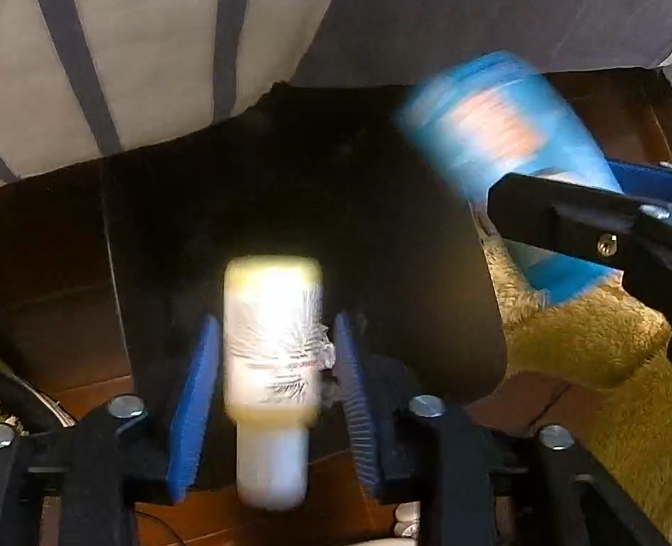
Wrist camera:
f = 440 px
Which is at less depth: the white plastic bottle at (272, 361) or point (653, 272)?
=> point (653, 272)
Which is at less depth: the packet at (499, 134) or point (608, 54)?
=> the packet at (499, 134)
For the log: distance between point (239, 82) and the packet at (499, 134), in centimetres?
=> 10.3 centimetres
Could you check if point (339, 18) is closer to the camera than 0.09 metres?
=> nope
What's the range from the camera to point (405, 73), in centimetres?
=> 21.1 centimetres
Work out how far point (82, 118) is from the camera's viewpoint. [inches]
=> 5.4 inches
